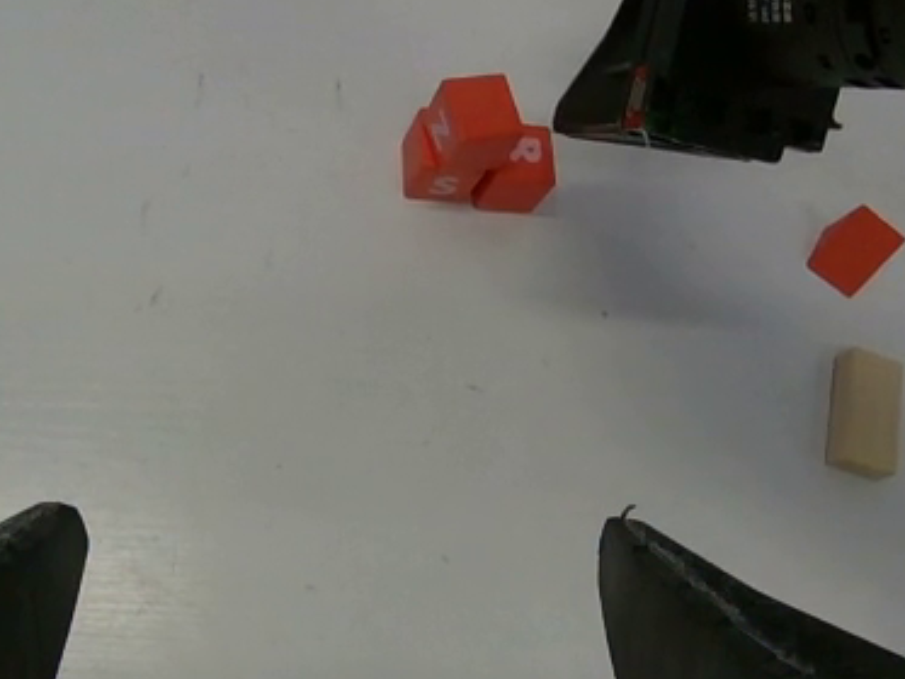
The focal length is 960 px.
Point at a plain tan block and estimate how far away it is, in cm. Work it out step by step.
Position in the image: (867, 379)
Endpoints: (862, 476), (867, 350)
Apparent size = sqrt((867 - 862)**2 + (476 - 350)**2) = 126 px
Physical size ~ 6.3 cm
Distance from the camera = focal length * physical size / apparent size = 960 * 6.3 / 126 = 48.0 cm
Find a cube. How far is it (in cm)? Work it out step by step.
Position in the image: (862, 241)
Endpoints: (829, 225), (874, 270)
Apparent size = sqrt((874 - 829)**2 + (270 - 225)**2) = 64 px
Physical size ~ 3.2 cm
Distance from the camera = focal length * physical size / apparent size = 960 * 3.2 / 64 = 48.0 cm
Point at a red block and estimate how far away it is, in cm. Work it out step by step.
Position in the image: (474, 124)
Endpoints: (476, 76), (476, 170)
Apparent size = 170 - 76 = 94 px
Physical size ~ 3.8 cm
Distance from the camera = focal length * physical size / apparent size = 960 * 3.8 / 94 = 38.8 cm
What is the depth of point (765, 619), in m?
0.098
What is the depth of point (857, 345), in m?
0.480
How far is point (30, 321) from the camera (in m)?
0.381
